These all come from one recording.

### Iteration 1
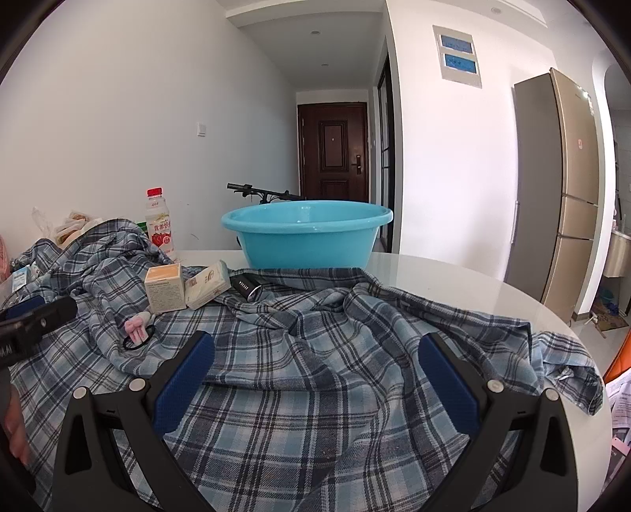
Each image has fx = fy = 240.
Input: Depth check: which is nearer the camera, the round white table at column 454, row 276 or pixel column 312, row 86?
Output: That's the round white table at column 454, row 276.
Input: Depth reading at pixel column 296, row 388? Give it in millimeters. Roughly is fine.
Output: Roughly 186 mm from the viewpoint.
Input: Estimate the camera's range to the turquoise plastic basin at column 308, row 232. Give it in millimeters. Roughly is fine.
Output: It's roughly 295 mm from the lens.
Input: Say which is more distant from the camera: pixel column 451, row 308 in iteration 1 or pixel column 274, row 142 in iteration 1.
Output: That would be pixel column 274, row 142 in iteration 1.

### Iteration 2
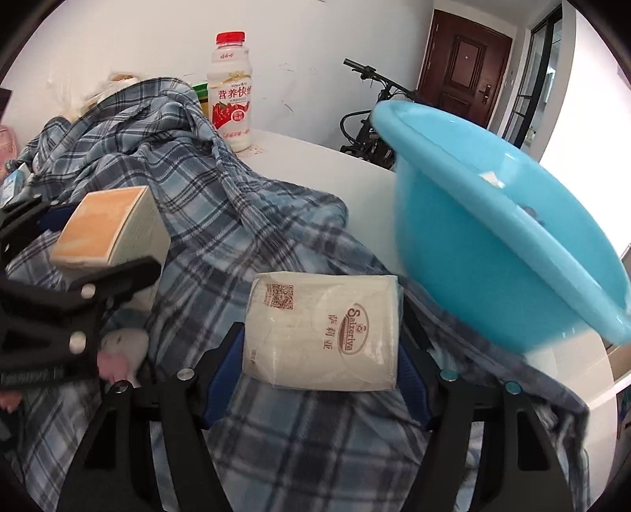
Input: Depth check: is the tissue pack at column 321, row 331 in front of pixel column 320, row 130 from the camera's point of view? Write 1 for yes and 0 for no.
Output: 1
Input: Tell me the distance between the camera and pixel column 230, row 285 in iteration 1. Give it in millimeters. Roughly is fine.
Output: About 342 mm from the camera.
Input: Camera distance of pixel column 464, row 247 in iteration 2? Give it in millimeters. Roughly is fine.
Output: Close to 108 mm.
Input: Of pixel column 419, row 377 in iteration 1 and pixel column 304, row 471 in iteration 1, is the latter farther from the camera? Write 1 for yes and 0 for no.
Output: 0
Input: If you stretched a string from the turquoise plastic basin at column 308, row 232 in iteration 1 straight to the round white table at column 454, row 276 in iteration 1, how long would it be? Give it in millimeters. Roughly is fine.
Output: Straight line: 317 mm.
